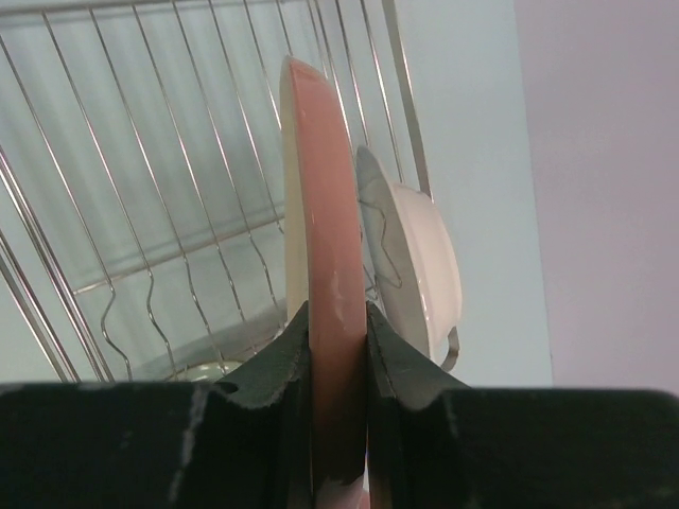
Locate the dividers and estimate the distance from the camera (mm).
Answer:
(138, 159), 343 mm

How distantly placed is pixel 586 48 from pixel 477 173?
18.4 centimetres

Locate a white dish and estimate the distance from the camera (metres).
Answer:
(423, 266), 0.260 metres

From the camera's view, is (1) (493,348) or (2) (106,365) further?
(1) (493,348)

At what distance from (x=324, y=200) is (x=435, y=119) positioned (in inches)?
16.94

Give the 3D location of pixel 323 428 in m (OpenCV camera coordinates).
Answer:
(-0.005, 0.041, 0.100)

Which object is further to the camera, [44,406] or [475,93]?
[475,93]

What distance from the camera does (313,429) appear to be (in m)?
0.093

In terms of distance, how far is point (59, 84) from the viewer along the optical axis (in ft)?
1.017

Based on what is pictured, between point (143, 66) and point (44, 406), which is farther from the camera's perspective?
point (143, 66)

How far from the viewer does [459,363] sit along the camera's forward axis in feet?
1.893

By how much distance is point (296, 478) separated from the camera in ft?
0.229

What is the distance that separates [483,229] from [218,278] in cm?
35.9

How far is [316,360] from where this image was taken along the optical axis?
0.095m

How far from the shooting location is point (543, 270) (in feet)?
2.123

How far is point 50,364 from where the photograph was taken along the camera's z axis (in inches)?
13.12

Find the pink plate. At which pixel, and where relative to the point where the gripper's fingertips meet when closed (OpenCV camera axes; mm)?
(329, 233), offset (-3, -23, -42)

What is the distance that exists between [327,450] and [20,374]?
341 millimetres

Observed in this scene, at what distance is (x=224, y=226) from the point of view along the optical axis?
38.5cm

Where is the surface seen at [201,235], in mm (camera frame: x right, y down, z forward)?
(-130, -20, 375)
